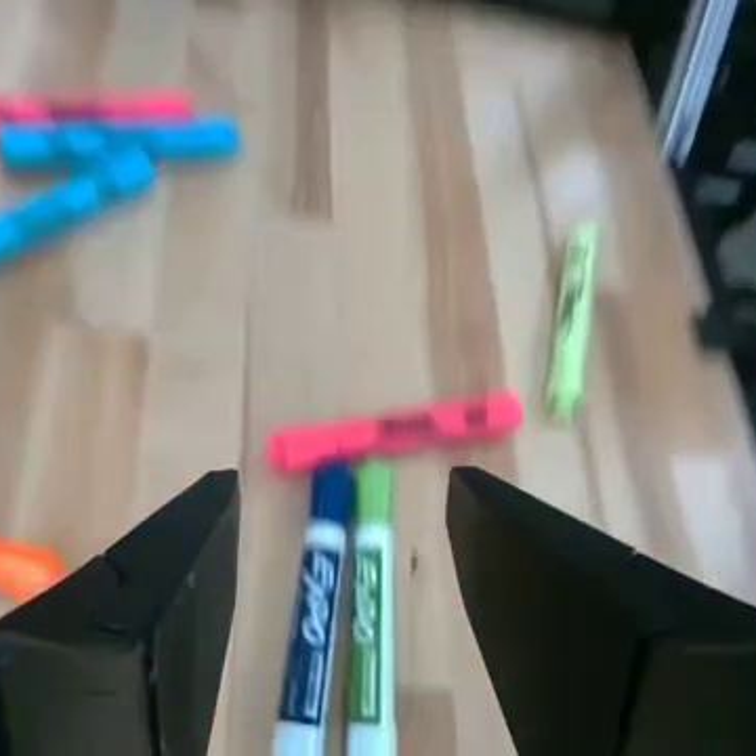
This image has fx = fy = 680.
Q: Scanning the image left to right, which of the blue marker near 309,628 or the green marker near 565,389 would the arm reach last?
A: The green marker
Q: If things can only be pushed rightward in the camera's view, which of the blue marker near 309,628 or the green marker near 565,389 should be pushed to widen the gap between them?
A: The green marker
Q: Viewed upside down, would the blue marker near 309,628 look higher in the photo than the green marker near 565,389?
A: Yes
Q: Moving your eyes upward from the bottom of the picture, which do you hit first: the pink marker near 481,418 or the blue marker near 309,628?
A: The blue marker
